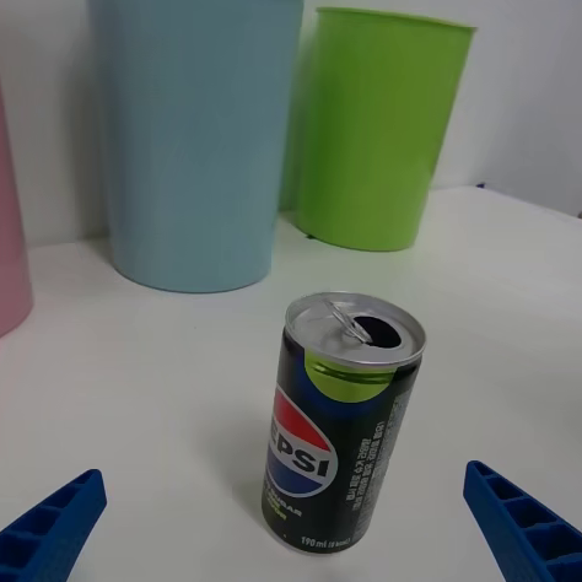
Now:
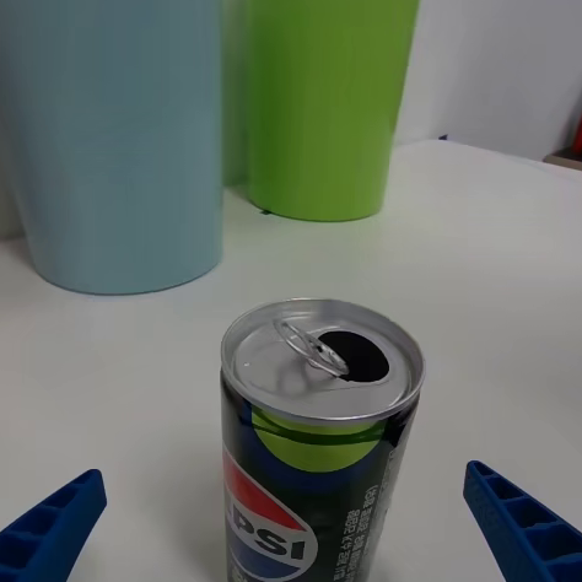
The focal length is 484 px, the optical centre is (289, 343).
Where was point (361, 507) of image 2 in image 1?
[372, 438]
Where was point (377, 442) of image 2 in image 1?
[387, 385]
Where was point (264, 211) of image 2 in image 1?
[308, 236]
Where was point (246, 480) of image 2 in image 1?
[292, 410]
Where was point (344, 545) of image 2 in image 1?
[356, 469]
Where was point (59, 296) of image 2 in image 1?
[132, 288]
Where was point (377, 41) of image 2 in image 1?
[423, 99]
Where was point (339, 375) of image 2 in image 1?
[365, 341]
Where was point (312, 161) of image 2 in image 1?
[356, 196]
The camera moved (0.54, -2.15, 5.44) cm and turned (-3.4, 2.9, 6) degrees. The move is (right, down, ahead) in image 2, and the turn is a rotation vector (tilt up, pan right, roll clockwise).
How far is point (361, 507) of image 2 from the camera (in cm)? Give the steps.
Same point in image 1: (372, 438)
Lens distortion: small
Corrected for the turn = (372, 438) rotated by (3.4, -2.9, -6) degrees = (354, 400)
Parallax in y = 400 − 507 = -107 px
Pixels from centre = 400 − 343 = 57 px
Depth = (focal length × move down − pixels from centre × move ahead) ÷ parallax = (484 × (-2.15) − 57 × 5.44) ÷ (-107) = (-1040.6 − 310.08) ÷ (-107) = -1350.68 ÷ (-107) = 12.6 cm
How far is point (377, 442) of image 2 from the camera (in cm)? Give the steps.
Same point in image 1: (387, 385)
Lens distortion: small
Corrected for the turn = (387, 385) rotated by (3.4, -2.9, -6) degrees = (364, 347)
Parallax in y = 347 − 442 = -95 px
Pixels from centre = 347 − 343 = 4 px
Depth = (focal length × move down − pixels from centre × move ahead) ÷ parallax = (484 × (-2.15) − 4 × 5.44) ÷ (-95) = (-1040.6 − 21.76) ÷ (-95) = -1062.36 ÷ (-95) = 11.2 cm
